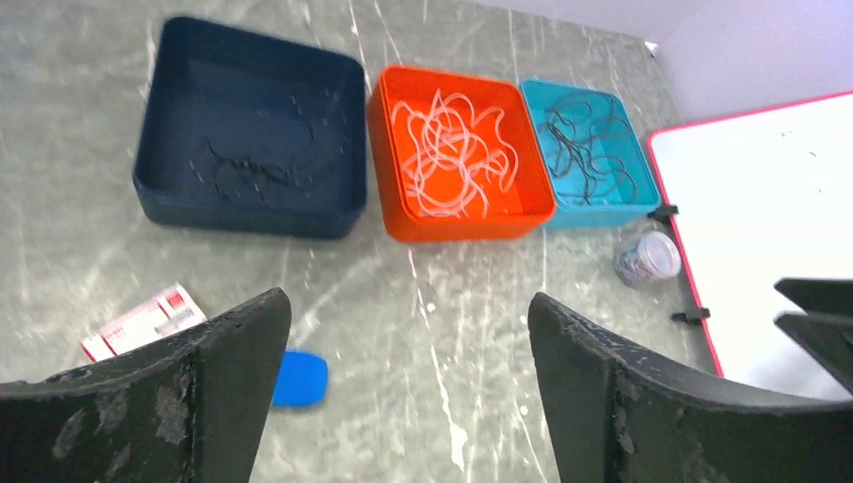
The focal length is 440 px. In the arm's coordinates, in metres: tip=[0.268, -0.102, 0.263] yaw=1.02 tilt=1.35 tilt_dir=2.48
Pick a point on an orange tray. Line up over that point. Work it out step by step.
Orange tray: at (522, 206)
Going straight down, the gripper lands at: (292, 379)
Error right in the image ≈ 0.249 m
Error up in the image ≈ 0.223 m
Image right, in the arm's axes = (cos(yaw), sin(yaw)) = (cos(1.02), sin(1.02)) = (0.523, 0.852)
Image up, in the arm's axes = (-sin(yaw), cos(yaw)) = (-0.852, 0.523)
Move = error right × image right + error up × image up = 0.249 × (0.523, 0.852) + 0.223 × (-0.852, 0.523) = (-0.060, 0.329) m
New position = tip + move = (0.268, -0.102) + (-0.060, 0.329) = (0.208, 0.227) m
Length of the move = √((-0.060)² + 0.329²) = 0.334 m
Lined up before moving (within 0.02 m)? 0.334 ≥ 0.02, so no
